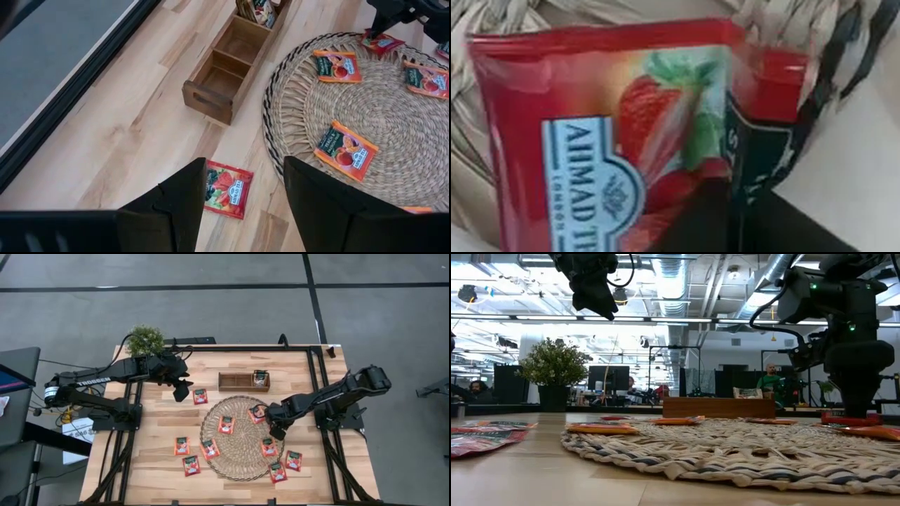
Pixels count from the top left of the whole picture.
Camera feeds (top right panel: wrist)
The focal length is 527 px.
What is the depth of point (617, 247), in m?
0.096
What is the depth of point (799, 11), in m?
0.092
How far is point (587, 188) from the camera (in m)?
0.094
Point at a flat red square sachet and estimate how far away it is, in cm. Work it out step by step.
Position in the image: (624, 164)
Opposite edges: (495, 175), (785, 147)
Size in the image = sqrt((785 - 495)^2 + (175 - 147)^2) = 291 px
Actual size: about 5.2 cm
Depth = focal length * actual size / size in the image = 527 * 5.2 / 291 = 9.4 cm
